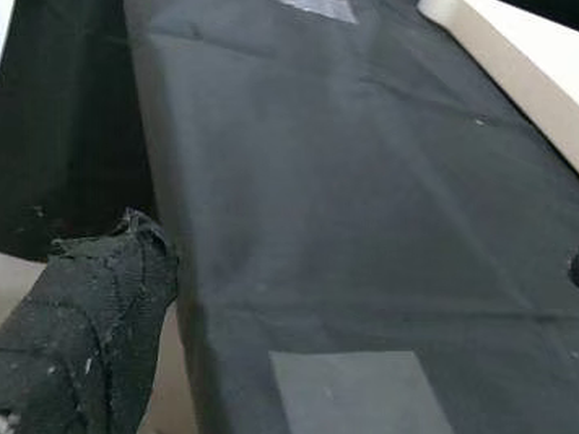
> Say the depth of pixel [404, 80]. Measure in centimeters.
44.8 cm.
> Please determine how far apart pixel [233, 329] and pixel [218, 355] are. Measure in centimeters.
1.2 cm.
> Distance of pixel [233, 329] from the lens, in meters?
0.211 m.
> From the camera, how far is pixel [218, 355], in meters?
0.201 m.
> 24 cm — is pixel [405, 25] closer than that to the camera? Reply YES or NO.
NO.
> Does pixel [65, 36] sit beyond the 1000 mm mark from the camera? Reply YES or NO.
NO.
